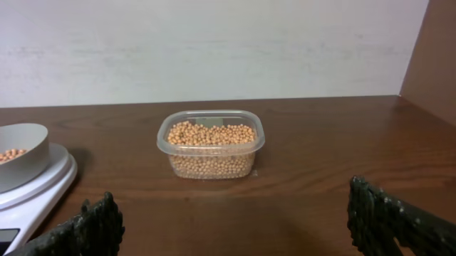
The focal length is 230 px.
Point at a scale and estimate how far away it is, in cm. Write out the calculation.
Position in the image: (29, 201)
Opposite edges: (16, 188), (48, 213)
Size in the image = √((48 − 16)² + (213 − 188)²) = 41 px
True size ≈ 5.4 cm
Distance from the camera = focal length × true size / size in the image = 230 × 5.4 / 41 = 30.3 cm
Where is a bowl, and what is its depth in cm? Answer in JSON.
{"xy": [23, 136], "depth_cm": 36.3}
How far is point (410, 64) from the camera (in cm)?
60.5
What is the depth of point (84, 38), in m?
0.547
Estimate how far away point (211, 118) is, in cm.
41.0
